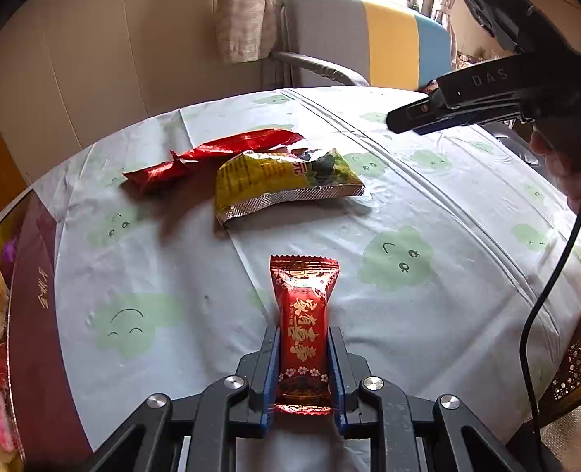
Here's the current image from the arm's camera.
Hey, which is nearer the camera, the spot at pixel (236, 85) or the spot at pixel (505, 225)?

The spot at pixel (505, 225)

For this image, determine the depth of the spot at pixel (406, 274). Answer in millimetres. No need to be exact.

150mm

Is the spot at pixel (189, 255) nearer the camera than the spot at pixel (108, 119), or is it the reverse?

The spot at pixel (189, 255)

